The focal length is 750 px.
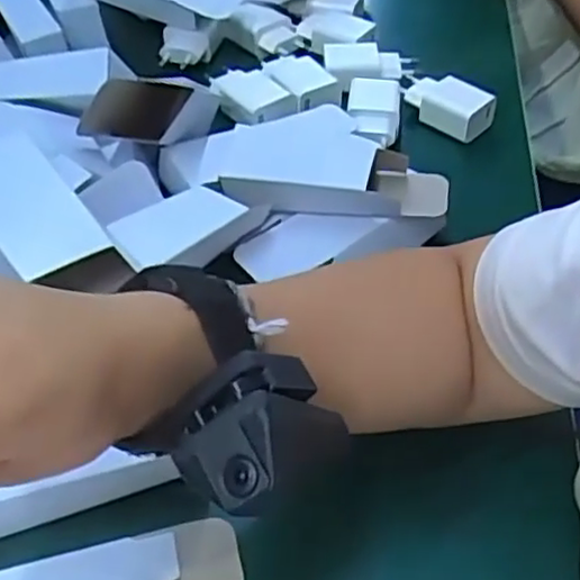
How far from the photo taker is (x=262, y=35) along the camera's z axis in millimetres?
637

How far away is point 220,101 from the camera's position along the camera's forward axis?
57.1cm

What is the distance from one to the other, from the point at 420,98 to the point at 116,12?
10.65 inches

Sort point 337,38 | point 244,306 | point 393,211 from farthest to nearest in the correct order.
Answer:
point 337,38 > point 393,211 > point 244,306

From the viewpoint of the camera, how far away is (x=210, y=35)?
2.053 feet

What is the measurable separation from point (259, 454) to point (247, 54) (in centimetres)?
51.7

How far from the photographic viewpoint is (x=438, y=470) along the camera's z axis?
34.6 centimetres

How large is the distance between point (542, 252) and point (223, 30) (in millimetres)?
431

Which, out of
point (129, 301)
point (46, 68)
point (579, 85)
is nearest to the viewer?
point (129, 301)

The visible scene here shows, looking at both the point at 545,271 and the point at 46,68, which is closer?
the point at 545,271

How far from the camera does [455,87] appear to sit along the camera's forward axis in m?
0.568

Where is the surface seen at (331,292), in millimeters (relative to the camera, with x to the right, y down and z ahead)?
(18, 1, 315)

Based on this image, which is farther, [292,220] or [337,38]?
[337,38]

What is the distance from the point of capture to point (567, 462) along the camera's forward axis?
342 millimetres

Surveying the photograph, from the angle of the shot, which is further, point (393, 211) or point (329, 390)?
point (393, 211)

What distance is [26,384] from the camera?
18.1cm

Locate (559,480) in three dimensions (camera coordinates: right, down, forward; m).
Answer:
(0.127, 0.090, 0.340)

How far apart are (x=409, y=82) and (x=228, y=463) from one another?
454mm

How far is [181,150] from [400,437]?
0.255 meters

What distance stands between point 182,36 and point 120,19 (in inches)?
2.49

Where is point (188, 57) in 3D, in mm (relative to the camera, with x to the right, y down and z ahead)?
(-81, -189, 629)

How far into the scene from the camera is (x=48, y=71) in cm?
52.6

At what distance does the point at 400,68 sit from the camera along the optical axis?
0.609 metres
